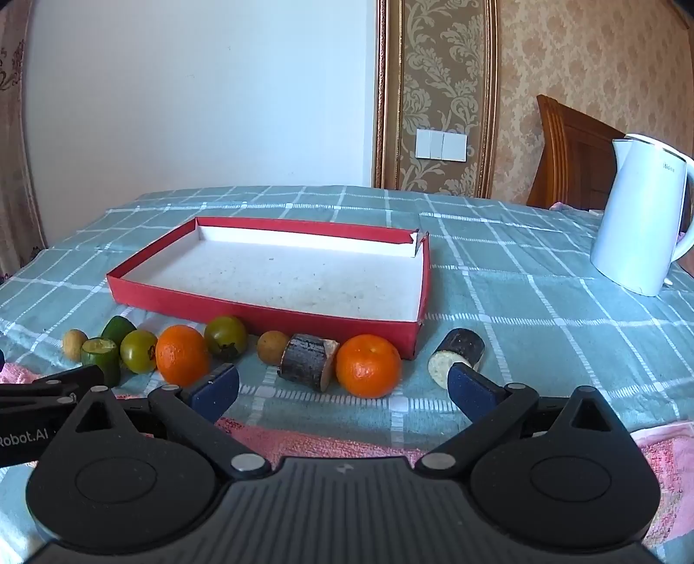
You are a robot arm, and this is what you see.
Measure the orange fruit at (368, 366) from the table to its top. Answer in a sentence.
In this pose, the height of the orange fruit at (368, 366) is 3.2 centimetres.

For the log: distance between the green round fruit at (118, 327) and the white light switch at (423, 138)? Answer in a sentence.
Going straight from the green round fruit at (118, 327) to the white light switch at (423, 138) covers 91.4 centimetres.

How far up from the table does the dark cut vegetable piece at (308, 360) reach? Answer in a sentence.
As it sits, the dark cut vegetable piece at (308, 360) is 3.3 centimetres tall.

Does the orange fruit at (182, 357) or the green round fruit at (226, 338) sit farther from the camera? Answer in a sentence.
In this photo, of the orange fruit at (182, 357) and the green round fruit at (226, 338), the more distant one is the green round fruit.

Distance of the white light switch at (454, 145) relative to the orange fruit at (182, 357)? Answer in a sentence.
The Euclidean distance from the orange fruit at (182, 357) to the white light switch at (454, 145) measures 97.2 centimetres.

